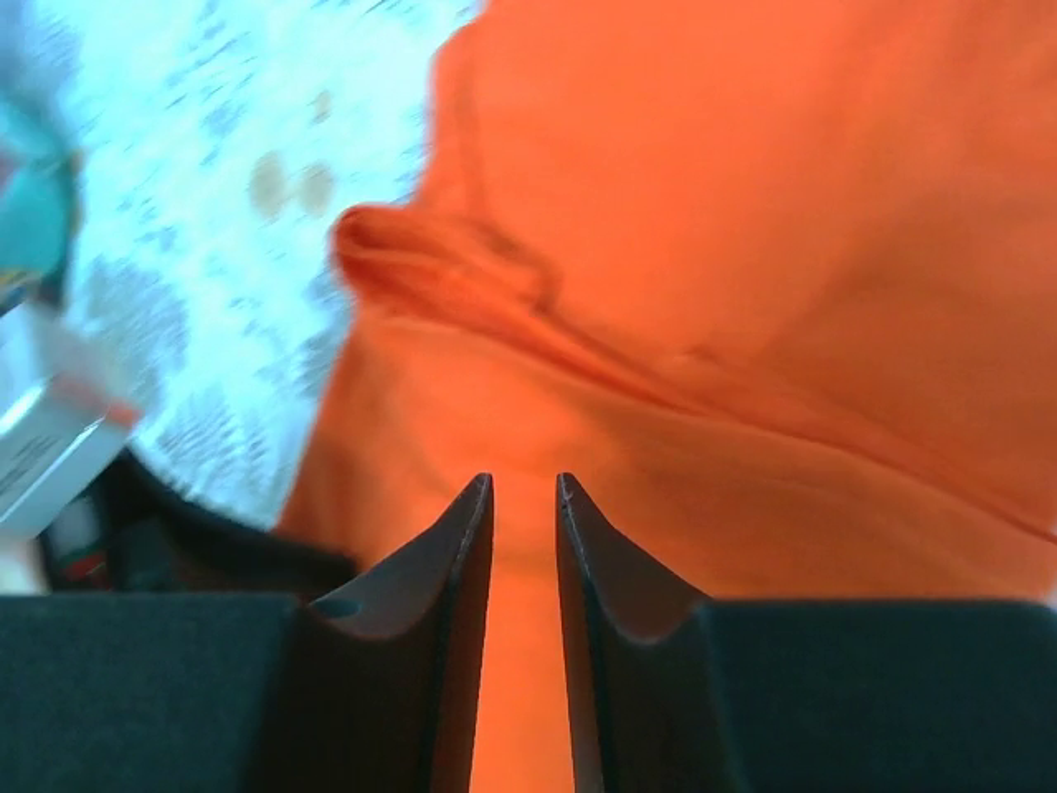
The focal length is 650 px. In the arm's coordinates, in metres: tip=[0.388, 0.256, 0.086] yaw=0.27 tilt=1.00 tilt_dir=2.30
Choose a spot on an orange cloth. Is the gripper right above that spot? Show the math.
Orange cloth: at (717, 263)
Where the gripper would land: (651, 461)
Error right in the picture ~ 0.021 m
Error up in the picture ~ 0.061 m
Picture right, in the arm's axes = (cos(yaw), sin(yaw)) = (cos(0.27), sin(0.27)) = (0.964, 0.267)
Picture up, in the arm's axes = (-sin(yaw), cos(yaw)) = (-0.267, 0.964)
Move = error right * picture right + error up * picture up = 0.021 * (0.964, 0.267) + 0.061 * (-0.267, 0.964) = (0.004, 0.064) m
Target = tip + move = (0.388, 0.256) + (0.004, 0.064) = (0.392, 0.320) m
Distance to move = sqrt(0.004**2 + 0.064**2) = 0.064 m
Lined up (within 0.02 m)? 0.064 >= 0.02, so no
